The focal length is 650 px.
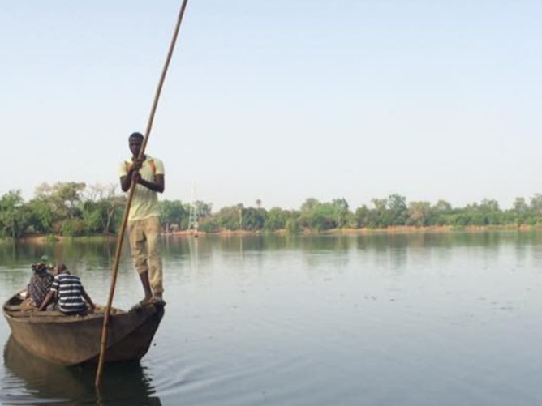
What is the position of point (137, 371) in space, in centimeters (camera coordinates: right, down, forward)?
(-203, 258, 980)

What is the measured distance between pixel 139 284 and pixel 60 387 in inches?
526

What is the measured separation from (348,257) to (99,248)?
2602 cm

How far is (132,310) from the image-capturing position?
29.5 feet

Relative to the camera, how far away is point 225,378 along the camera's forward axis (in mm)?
9187

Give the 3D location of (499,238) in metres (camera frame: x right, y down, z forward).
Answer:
(20.20, 3.21, 56.35)

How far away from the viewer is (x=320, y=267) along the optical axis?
28810 mm

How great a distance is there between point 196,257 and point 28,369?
29525mm

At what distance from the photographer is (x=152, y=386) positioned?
29.2 ft

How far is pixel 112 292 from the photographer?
28.7 ft

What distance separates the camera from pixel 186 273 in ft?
90.5

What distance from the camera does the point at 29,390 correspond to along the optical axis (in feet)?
29.4

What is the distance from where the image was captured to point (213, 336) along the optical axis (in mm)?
12581

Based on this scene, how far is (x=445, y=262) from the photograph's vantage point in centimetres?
2895

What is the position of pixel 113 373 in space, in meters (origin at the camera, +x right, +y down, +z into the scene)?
(-2.35, 2.57, 9.67)
